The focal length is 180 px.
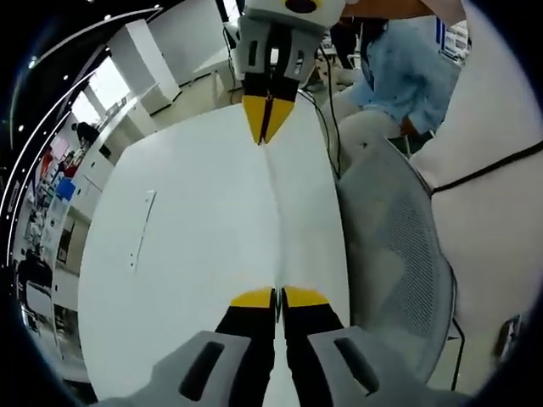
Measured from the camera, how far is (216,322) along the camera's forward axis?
301mm

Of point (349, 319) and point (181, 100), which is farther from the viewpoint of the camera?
point (181, 100)

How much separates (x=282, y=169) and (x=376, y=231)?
27.7cm

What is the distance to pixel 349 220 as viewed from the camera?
368 millimetres

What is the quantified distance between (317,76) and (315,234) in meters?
2.430

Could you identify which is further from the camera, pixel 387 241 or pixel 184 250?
pixel 184 250

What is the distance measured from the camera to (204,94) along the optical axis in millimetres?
2587

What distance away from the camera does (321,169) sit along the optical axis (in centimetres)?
43.8

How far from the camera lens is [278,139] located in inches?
20.59

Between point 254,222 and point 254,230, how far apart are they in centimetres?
1.9

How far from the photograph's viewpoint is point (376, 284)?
26.7 centimetres

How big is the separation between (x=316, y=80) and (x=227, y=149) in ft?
7.084

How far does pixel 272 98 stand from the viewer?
148 mm

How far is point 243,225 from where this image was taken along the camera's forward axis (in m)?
0.403

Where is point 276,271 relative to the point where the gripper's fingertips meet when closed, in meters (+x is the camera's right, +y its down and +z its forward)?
(0.003, 0.086, 0.214)

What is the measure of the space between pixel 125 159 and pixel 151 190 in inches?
20.76

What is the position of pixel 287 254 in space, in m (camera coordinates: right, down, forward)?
(0.022, 0.105, 0.352)

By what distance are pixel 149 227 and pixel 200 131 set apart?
1.418 feet

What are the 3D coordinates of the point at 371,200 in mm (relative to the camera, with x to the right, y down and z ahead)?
(184, -5, 312)

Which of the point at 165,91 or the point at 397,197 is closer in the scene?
the point at 397,197

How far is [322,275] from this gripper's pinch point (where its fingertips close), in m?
0.231

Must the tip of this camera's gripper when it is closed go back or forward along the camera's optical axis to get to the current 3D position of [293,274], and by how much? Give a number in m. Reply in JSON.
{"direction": "forward", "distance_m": 0.205}

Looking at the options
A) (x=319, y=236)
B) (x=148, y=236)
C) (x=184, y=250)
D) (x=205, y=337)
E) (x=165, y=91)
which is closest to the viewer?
(x=205, y=337)

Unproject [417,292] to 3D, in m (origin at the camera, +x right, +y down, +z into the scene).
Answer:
(0.218, 0.138, 0.186)

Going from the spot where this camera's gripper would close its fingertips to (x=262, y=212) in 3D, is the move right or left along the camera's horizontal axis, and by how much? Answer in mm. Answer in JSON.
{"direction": "left", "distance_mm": 29}

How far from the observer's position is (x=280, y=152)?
49.4 cm

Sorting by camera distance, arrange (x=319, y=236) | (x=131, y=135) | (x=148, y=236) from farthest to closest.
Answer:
(x=131, y=135) > (x=148, y=236) > (x=319, y=236)
